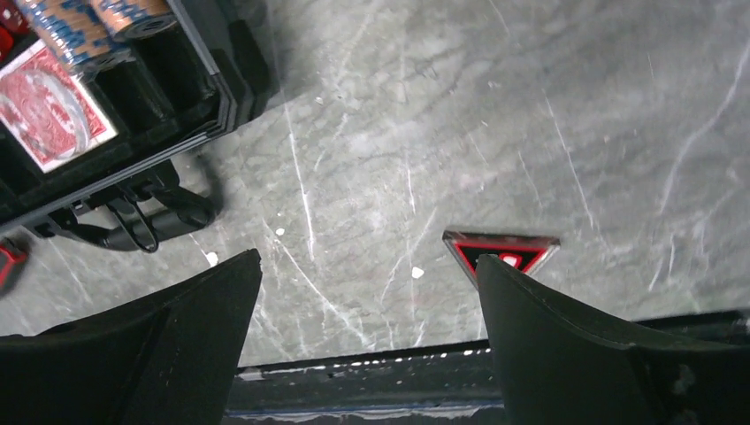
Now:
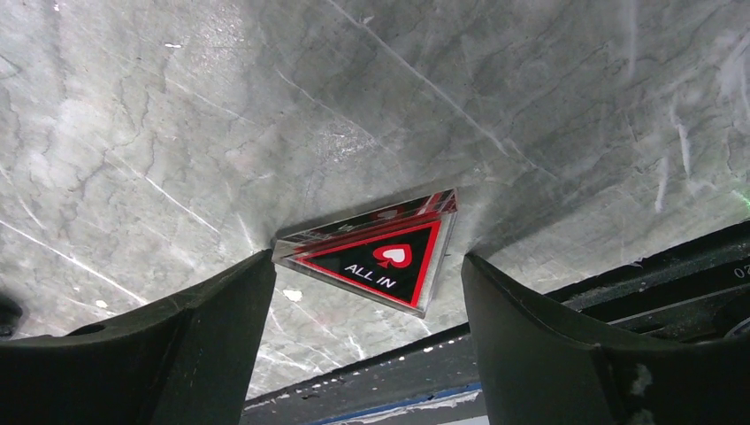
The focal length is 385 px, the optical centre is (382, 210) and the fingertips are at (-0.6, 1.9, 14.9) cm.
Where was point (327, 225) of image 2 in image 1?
[479, 232]
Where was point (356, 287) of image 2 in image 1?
[471, 278]
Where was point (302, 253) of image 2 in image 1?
[459, 242]
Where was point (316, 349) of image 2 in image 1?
[390, 325]
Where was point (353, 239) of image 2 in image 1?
[493, 244]
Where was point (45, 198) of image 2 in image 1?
[339, 156]
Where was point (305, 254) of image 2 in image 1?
[461, 243]
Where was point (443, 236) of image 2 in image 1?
[539, 262]
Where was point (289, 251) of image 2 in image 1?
[451, 238]
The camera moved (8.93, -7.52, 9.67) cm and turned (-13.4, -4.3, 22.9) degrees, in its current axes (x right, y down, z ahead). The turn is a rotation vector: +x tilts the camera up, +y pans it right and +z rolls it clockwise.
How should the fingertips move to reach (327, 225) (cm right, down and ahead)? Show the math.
In image 1: (479, 232)
Lens distortion: small
With the camera's turn undone = (479, 232) rotated by (13.4, 4.3, -22.9) degrees = (495, 95)
Disparity in x = 495 − 327 = 168 px
Pixels from centre = 495 − 382 = 113 px
Depth = (focal length × move right − pixels from centre × move ahead) / disparity = (385 × 8.93 − 113 × 9.67) / 168 = (3438.05 − 1092.71) / 168 = 2345.34 / 168 = 14.0 cm
Right of the camera = (x − centre x) × depth / focal length = (327 − 382) × 14.0 / 385 = -2.0 cm
Down from the camera = (y − centre y) × depth / focal length = (225 − 210) × 14.0 / 385 = 0.5 cm
Offset = (right, down, depth) − fingertips = (-2.0, 0.5, 14.0) − (-0.6, 1.9, 14.9) = (-1.4, -1.4, -0.9) cm
Is that point where the fingertips would close? maybe
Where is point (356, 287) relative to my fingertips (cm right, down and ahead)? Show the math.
In image 1: (471, 278)
Lens distortion: small
With the camera's turn undone = (471, 278) rotated by (13.4, 4.3, -22.9) degrees = (503, 144)
Disparity in x = 503 − 356 = 147 px
Pixels from centre = 503 − 382 = 121 px
Depth = (focal length × move right − pixels from centre × move ahead) / disparity = (385 × 8.93 − 121 × 9.67) / 147 = (3438.05 − 1170.07) / 147 = 2267.98 / 147 = 15.4 cm
Right of the camera = (x − centre x) × depth / focal length = (356 − 382) × 15.4 / 385 = -1.0 cm
Down from the camera = (y − centre y) × depth / focal length = (287 − 210) × 15.4 / 385 = 3.1 cm
Offset = (right, down, depth) − fingertips = (-1.0, 3.1, 15.4) − (-0.6, 1.9, 14.9) = (-0.4, 1.2, 0.5) cm
Is that point where the fingertips would close? maybe
